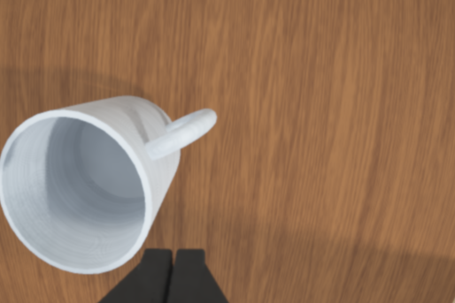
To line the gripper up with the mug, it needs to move 3.5 in to the left.
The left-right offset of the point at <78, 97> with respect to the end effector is 3.8 in to the left.
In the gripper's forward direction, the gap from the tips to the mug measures 6.8 in.
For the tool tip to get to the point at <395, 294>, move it 8.2 in to the right, 6.0 in down and 6.6 in forward.
